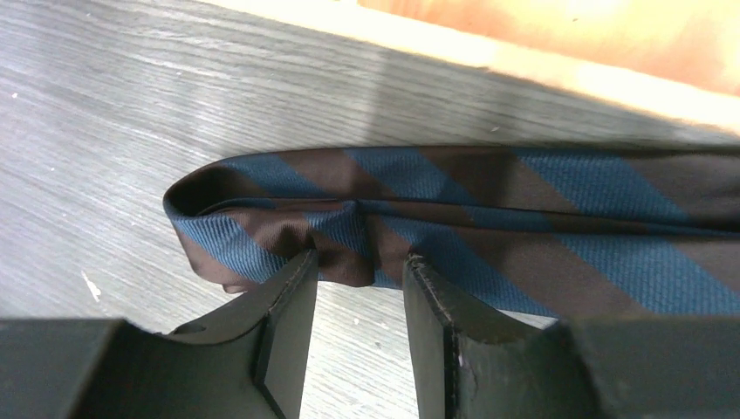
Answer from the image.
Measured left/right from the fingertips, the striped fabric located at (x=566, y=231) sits 6.8 centimetres to the right.
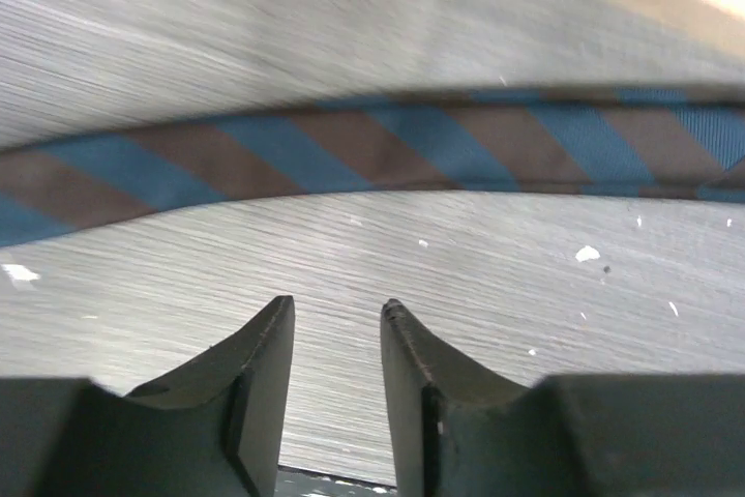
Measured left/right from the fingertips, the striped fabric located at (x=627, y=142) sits 12.3 centimetres to the right.
